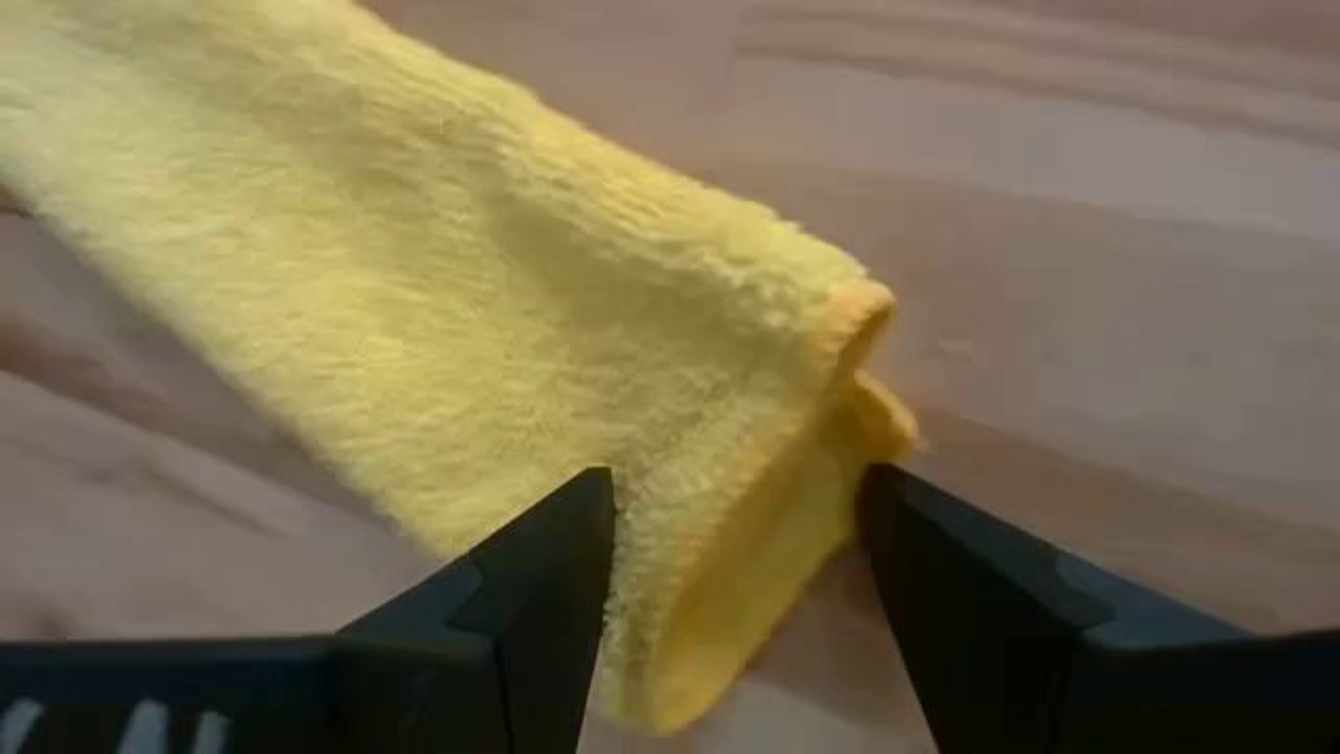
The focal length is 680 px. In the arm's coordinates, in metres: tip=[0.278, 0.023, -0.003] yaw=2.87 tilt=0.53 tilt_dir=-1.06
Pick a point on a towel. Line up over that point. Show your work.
Towel: pixel (499, 306)
Going straight down, the gripper lands at: (745, 494)
Offset right in the image ≈ -0.046 m
Offset up in the image ≈ 0.032 m
Image right, in the arm's axes = (cos(yaw), sin(yaw)) = (cos(2.87), sin(2.87)) = (-0.963, 0.268)
Image up, in the arm's axes = (-sin(yaw), cos(yaw)) = (-0.268, -0.963)
Move = offset right × image right + offset up × image up = -0.046 × (-0.963, 0.268) + 0.032 × (-0.268, -0.963) = (0.036, -0.043) m
Goal = tip + move = (0.278, 0.023) + (0.036, -0.043) = (0.314, -0.020) m
Length of the move = √(0.036² + (-0.043)²) = 0.056 m
Already lined up (within 0.02 m)? 0.056 ≥ 0.02, so no
